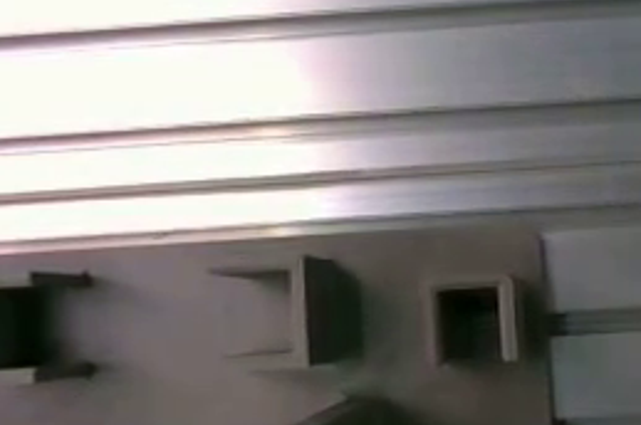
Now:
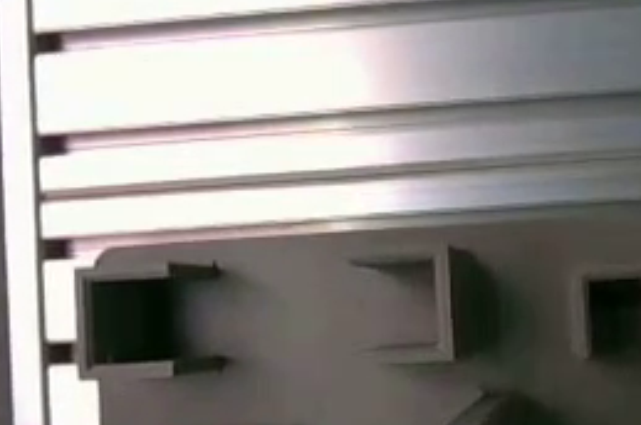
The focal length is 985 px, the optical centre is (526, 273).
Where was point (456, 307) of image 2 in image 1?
[312, 316]
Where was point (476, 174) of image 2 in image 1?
[346, 185]
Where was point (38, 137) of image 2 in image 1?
out of view
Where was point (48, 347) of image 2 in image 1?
out of view
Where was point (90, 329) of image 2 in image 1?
out of view
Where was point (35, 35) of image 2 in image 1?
out of view
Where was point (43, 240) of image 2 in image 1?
out of view
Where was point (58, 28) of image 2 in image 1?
out of view
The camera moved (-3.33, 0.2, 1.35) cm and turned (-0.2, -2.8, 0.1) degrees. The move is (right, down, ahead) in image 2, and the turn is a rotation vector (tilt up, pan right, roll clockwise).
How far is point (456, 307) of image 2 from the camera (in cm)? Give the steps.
In image 1: (312, 316)
Lens distortion: small
Without the rotation = (312, 316) rotated by (0.2, 2.8, -0.1) degrees = (362, 312)
Disparity in x = 362 - 456 = -94 px
Pixels from centre = 362 - 526 = -164 px
Depth = (focal length · move right - pixels from centre · move ahead) / disparity = (985 · (-3.33) - (-164) · 1.35) / (-94) = (-3280.05 - (-221.4)) / (-94) = -3058.65 / (-94) = 32.5 cm
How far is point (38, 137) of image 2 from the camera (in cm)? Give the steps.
In image 1: out of view, so can't triangulate
Depth ≈ 38.2 cm
